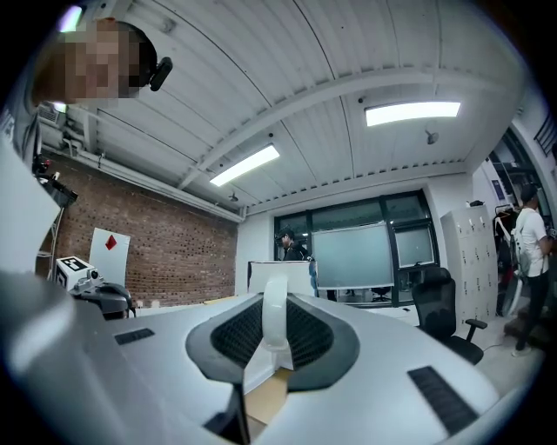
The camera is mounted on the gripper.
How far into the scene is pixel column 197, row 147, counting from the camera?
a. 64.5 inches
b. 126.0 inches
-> a
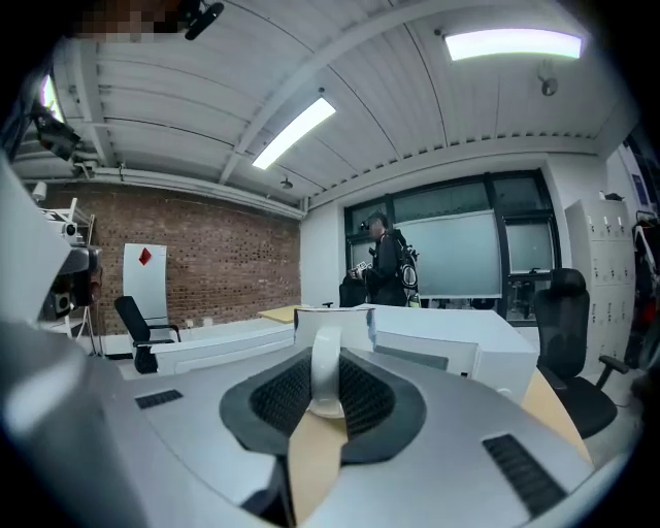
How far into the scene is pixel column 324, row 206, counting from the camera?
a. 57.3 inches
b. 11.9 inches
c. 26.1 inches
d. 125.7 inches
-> d
